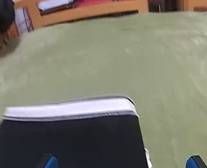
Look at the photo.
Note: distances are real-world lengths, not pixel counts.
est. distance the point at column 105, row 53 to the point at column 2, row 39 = 0.810 metres
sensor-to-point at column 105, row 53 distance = 0.765 metres
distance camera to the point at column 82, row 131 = 0.354 metres
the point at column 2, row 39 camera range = 1.175 metres
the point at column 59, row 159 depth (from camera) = 0.321 metres
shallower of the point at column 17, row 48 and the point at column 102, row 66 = The point at column 102, row 66
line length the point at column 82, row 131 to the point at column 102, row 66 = 0.358 metres
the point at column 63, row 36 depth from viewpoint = 1.023 metres
